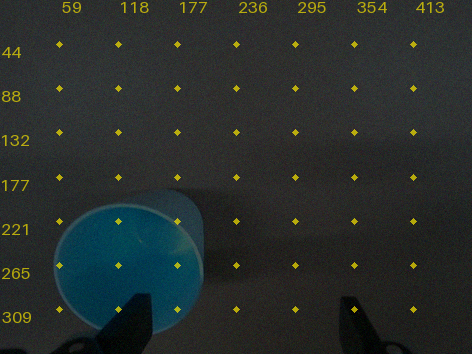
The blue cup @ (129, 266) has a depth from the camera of 21.3cm.
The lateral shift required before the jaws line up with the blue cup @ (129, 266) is 8.1cm to the left.
